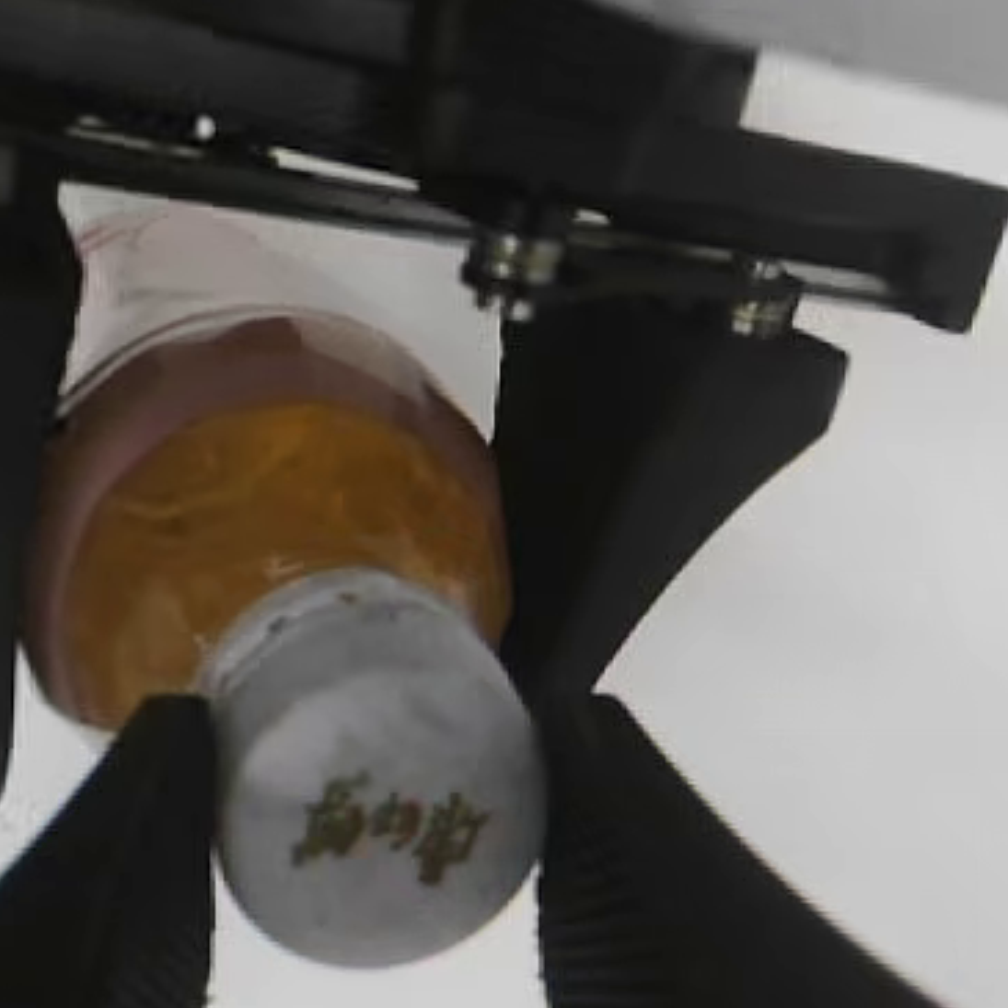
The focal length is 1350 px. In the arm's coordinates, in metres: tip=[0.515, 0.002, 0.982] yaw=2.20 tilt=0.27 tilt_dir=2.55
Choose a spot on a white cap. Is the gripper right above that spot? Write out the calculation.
White cap: pixel (374, 799)
Spot straight below the gripper: (383, 805)
Gap right in the picture ≈ -0.004 m
Gap up in the picture ≈ 0.008 m
Picture right, in the arm's axes = (cos(yaw), sin(yaw)) = (cos(2.20), sin(2.20)) = (-0.589, 0.808)
Picture up, in the arm's axes = (-sin(yaw), cos(yaw)) = (-0.808, -0.589)
Move = gap right · picture right + gap up · picture up = -0.004 · (-0.589, 0.808) + 0.008 · (-0.808, -0.589) = (-0.004, -0.008) m
Target = tip + move = (0.515, 0.002) + (-0.004, -0.008) = (0.511, -0.006) m
Length of the move = √((-0.004)² + (-0.008)²) = 0.009 m
Lined up (within 0.02 m)? 0.009 < 0.02, so yes
